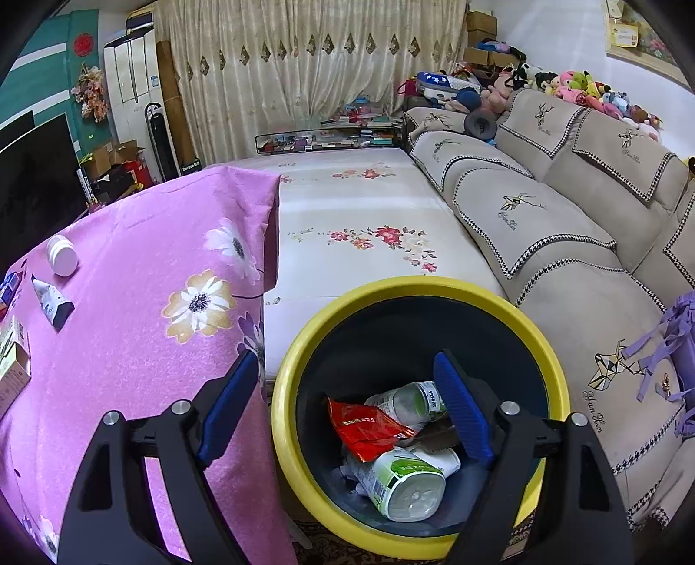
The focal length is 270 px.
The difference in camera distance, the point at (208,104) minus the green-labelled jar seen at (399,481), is 176.2 centimeters.
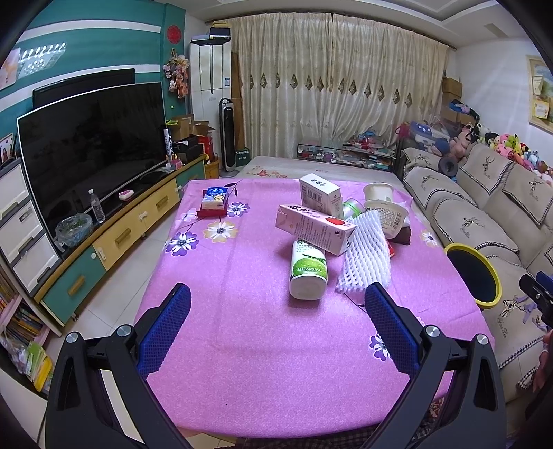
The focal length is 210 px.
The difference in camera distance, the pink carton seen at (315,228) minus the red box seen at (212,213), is -16.3 centimeters.
